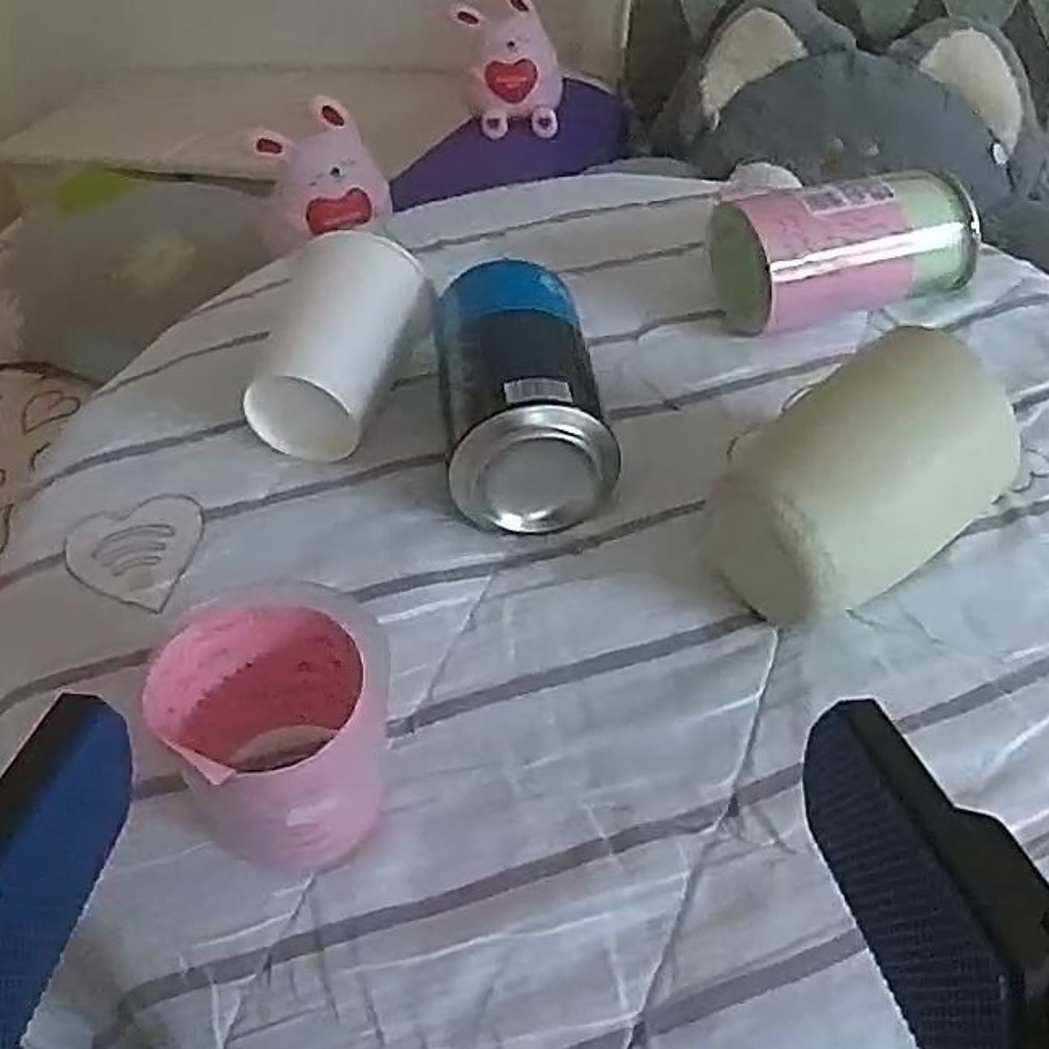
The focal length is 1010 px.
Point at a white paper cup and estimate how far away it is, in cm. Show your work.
Pixel: (349, 308)
Edge pixels: (284, 453), (381, 234)
Apparent size = sqrt((381 - 284)**2 + (453 - 234)**2) = 240 px
Real size ~ 10.7 cm
Distance = focal length * real size / apparent size = 1010 * 10.7 / 240 = 45.0 cm
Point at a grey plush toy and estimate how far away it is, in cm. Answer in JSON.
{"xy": [782, 88], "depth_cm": 97.7}
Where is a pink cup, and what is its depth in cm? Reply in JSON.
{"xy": [268, 688], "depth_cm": 30.4}
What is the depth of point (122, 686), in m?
0.34
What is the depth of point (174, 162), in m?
1.44
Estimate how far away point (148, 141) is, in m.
1.52
